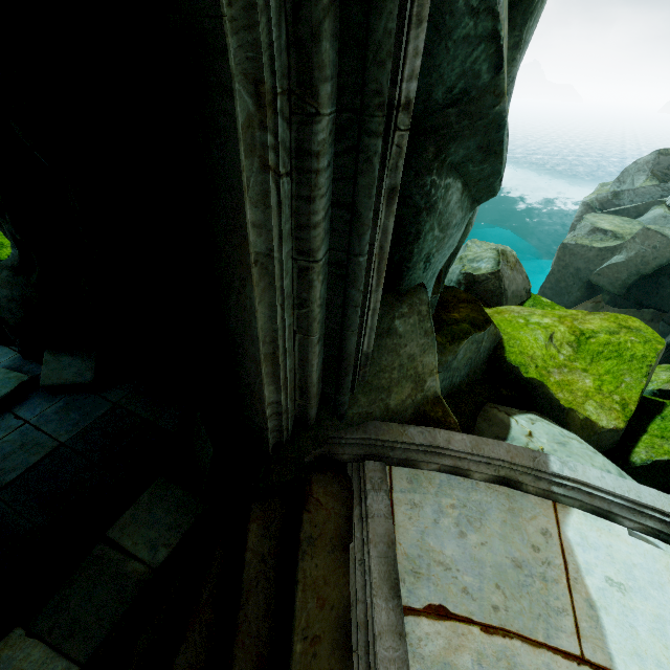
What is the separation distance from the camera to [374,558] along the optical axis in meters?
2.89

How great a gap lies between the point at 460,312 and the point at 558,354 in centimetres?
203

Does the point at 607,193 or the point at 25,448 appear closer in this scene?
the point at 25,448

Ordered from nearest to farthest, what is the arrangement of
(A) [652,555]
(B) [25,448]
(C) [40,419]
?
(A) [652,555] < (B) [25,448] < (C) [40,419]

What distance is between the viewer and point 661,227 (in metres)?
12.2

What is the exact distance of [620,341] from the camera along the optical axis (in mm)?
5879

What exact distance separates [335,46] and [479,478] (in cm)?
385

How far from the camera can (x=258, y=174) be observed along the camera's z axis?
194 cm

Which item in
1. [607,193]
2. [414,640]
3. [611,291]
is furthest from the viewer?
[607,193]

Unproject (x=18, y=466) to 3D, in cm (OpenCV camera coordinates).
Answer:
(-411, 170, 434)

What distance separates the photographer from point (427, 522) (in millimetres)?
3189

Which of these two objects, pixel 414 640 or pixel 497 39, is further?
pixel 414 640

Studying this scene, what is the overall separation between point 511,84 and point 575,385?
14.9 ft

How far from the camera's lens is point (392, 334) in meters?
3.78

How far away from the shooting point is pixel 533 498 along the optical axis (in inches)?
136

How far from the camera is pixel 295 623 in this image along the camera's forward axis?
2633mm

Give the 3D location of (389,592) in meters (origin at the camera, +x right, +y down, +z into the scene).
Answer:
(0.44, 2.08, 2.71)

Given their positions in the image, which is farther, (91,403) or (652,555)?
(91,403)

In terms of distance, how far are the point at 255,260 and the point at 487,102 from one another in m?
2.06

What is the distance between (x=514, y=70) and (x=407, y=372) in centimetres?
398

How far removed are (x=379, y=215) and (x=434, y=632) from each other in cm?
321

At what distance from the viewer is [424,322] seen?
4008 millimetres

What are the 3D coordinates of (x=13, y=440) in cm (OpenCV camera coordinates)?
(-446, 146, 464)
